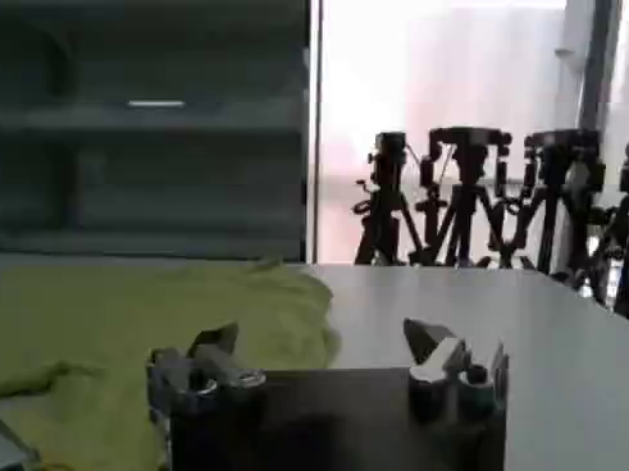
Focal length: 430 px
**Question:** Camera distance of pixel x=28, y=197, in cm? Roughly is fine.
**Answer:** It's roughly 130 centimeters from the lens.

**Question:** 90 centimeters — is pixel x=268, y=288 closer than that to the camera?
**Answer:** Yes

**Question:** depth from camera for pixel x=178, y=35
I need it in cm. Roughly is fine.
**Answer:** Estimated at 130 centimeters.

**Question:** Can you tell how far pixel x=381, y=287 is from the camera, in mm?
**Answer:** I'd say 573 millimeters.

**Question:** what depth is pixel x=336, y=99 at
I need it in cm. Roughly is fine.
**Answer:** I'd say 163 centimeters.

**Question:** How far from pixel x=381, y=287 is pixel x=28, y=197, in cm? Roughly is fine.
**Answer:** I get 123 centimeters.

